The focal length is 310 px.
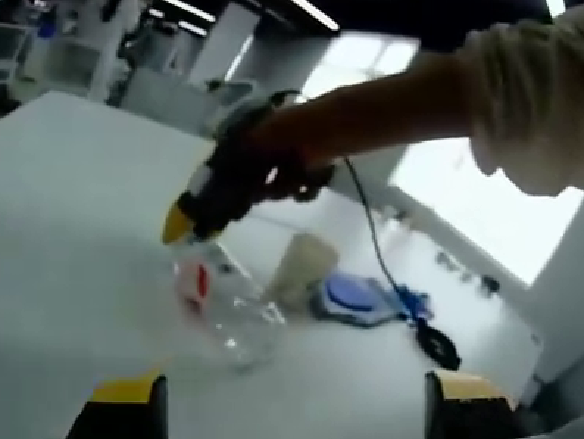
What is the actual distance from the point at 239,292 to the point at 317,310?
169mm

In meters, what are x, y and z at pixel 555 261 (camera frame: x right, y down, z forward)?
(1.971, 0.259, 1.707)

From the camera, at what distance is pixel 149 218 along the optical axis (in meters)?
0.400

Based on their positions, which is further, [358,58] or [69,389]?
[358,58]

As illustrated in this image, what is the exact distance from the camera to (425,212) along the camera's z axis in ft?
8.846

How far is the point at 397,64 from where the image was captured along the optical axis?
328.5 cm

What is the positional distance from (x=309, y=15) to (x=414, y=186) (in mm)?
3650

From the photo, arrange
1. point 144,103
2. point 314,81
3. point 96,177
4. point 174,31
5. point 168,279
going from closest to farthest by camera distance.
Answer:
point 168,279
point 96,177
point 144,103
point 174,31
point 314,81

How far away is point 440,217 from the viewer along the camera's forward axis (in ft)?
8.446

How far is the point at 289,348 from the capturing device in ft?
1.027

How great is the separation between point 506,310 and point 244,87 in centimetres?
173.2

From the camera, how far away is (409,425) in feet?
0.906

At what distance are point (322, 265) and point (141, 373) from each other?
0.235m

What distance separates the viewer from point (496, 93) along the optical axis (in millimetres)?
182

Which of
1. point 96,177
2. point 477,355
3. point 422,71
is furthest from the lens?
point 477,355

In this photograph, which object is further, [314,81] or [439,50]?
[314,81]

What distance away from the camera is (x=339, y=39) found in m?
4.174

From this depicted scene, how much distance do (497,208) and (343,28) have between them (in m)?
3.552

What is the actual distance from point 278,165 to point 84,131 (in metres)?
0.523

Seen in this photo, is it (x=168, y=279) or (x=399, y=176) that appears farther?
(x=399, y=176)

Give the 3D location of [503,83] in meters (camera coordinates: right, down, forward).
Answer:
(0.155, -0.104, 0.176)

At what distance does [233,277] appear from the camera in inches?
11.13

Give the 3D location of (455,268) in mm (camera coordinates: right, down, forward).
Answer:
(859, 244, 1471)
